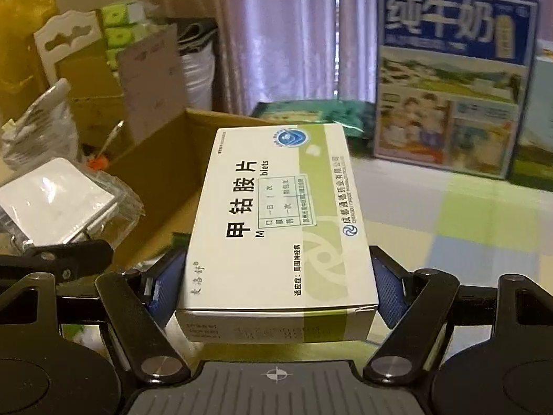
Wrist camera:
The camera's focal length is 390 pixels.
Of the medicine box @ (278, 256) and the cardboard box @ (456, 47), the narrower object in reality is the medicine box.
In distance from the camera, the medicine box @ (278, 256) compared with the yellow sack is closer.
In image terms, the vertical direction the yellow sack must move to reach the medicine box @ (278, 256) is down.
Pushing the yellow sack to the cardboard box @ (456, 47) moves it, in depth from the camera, closer
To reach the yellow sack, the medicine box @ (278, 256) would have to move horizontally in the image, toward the left.
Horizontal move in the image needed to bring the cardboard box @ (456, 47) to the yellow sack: left.
